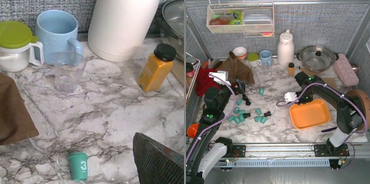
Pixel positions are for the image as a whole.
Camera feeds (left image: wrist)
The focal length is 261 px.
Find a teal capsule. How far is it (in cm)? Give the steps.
Location: (78, 165)
Edges: (78, 152), (78, 180)
Size in pixels = 180 - 152 = 28 px
Physical size ≈ 4.6 cm
Depth = focal length × physical size / size in pixels = 261 × 4.6 / 28 = 42.9 cm
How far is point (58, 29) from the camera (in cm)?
59.2
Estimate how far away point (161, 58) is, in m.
0.523
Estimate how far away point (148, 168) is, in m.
0.123
